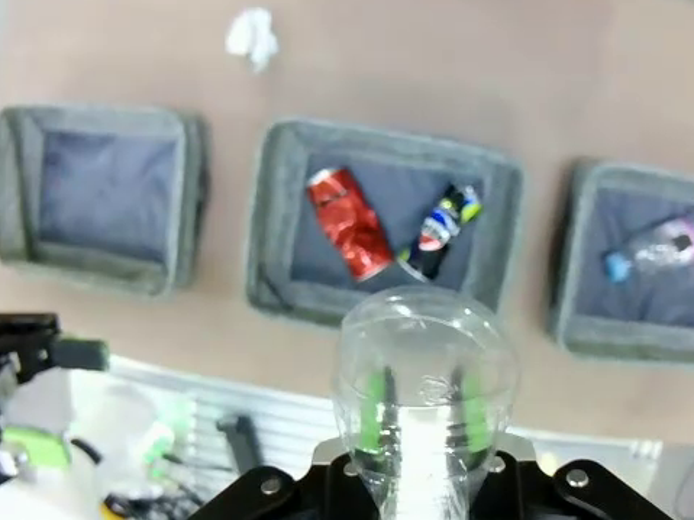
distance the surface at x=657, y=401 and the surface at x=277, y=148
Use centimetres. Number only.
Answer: 60
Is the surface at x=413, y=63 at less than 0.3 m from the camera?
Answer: nope
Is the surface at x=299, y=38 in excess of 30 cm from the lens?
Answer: yep
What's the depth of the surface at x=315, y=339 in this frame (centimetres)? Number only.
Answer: 66
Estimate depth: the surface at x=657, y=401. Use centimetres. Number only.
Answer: 63
